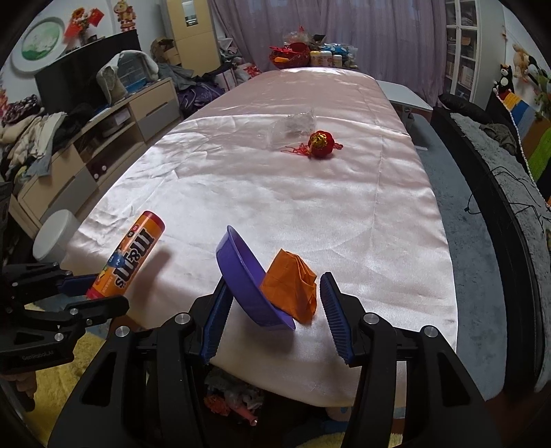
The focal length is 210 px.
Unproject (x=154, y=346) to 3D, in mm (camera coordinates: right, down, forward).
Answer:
(-47, 46, 63)

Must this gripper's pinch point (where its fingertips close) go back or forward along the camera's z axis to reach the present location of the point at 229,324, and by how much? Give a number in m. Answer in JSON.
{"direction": "forward", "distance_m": 0.019}

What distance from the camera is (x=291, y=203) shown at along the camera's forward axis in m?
0.23

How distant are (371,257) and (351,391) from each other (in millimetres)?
112

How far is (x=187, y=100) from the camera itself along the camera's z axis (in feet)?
4.94

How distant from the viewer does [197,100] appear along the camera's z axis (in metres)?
1.54

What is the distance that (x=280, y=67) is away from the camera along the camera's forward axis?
33.36 inches

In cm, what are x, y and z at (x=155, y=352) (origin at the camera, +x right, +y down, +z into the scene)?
(-4.6, 4.8, 6.1)

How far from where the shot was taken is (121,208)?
26.8 centimetres

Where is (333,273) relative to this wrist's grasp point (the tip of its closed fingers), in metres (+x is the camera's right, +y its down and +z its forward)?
(0.047, 0.001, 0.037)

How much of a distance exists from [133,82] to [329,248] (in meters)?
1.88

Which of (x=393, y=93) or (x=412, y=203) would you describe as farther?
(x=393, y=93)

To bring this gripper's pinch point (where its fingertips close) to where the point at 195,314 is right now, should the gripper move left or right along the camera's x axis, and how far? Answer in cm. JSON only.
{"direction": "left", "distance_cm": 3.5}

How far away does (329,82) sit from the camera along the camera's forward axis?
0.58 meters

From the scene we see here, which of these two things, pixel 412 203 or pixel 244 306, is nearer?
pixel 244 306

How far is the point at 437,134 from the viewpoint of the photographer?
108.2cm

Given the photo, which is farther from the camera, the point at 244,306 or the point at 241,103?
the point at 241,103

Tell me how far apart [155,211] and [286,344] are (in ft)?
0.74

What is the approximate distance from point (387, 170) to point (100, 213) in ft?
1.47

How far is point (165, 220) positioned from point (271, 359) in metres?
0.20

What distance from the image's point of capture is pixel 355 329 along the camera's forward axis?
7.2 centimetres

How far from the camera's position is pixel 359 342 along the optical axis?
6.6cm

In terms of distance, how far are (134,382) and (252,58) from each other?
2.73 m

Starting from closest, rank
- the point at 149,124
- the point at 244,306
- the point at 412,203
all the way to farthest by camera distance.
the point at 244,306 → the point at 412,203 → the point at 149,124

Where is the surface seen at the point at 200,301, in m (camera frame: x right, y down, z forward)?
(-0.035, 0.035, 0.092)

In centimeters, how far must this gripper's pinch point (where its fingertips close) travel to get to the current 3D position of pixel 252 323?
4.3

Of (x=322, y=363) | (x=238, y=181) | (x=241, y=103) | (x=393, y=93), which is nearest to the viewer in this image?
(x=322, y=363)
